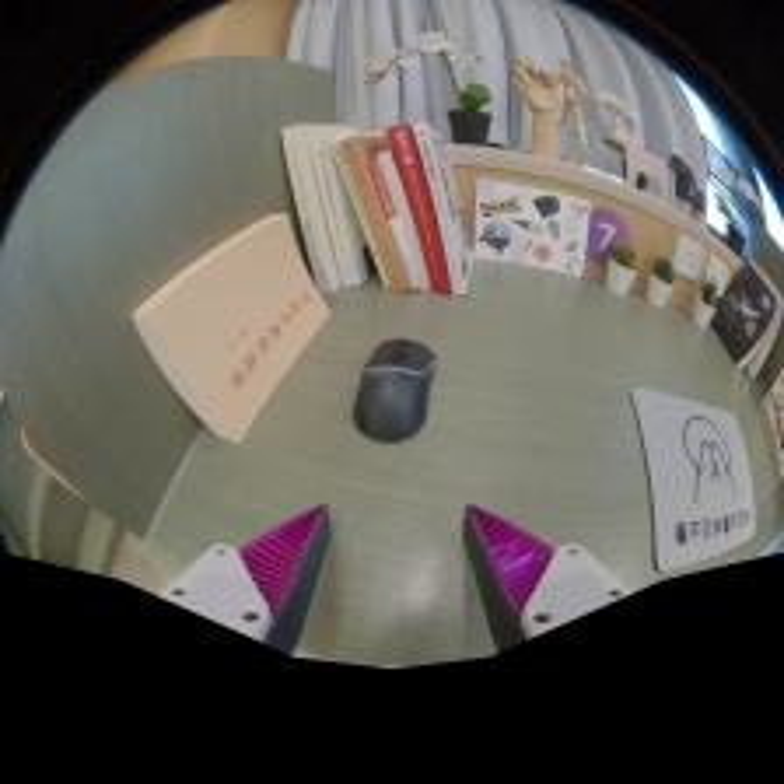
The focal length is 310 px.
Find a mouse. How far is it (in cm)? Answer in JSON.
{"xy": [393, 393], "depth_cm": 24.0}
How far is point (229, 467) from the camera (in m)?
0.235
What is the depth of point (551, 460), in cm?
21.9
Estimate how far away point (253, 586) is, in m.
0.075
